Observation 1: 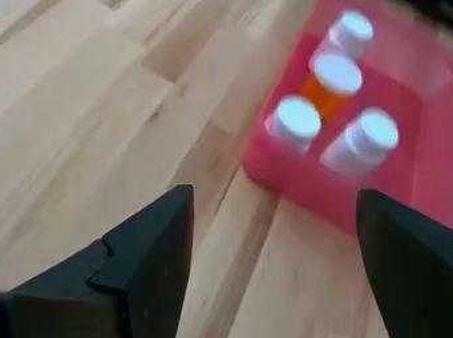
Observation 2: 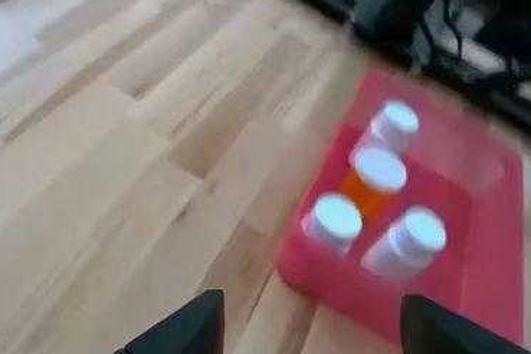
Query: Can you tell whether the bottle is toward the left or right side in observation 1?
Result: right
